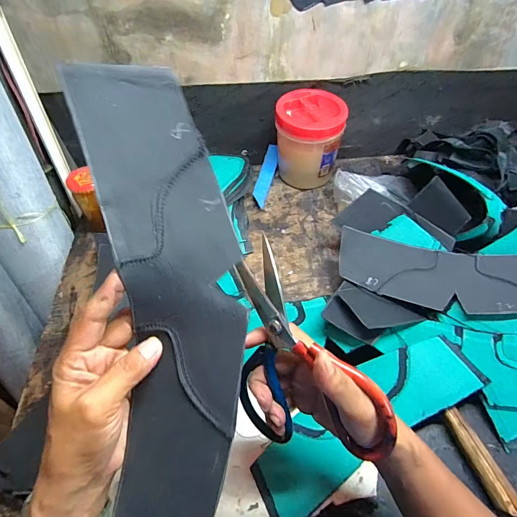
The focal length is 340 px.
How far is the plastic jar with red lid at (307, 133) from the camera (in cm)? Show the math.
Edges: (310, 88), (310, 189)
Actual size across the line of sight ≈ 18.9 cm
Apparent size = 189 - 88 = 101 px
Depth = focal length · actual size / apparent size = 340 · 18.9 / 101 = 63.6 cm
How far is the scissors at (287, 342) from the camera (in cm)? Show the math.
Edges: (235, 264), (380, 459)
Actual size across the line of sight ≈ 20.3 cm
Apparent size = √((380 - 235)² + (459 - 264)²) = 243 px
Depth = focal length · actual size / apparent size = 340 · 20.3 / 243 = 28.4 cm
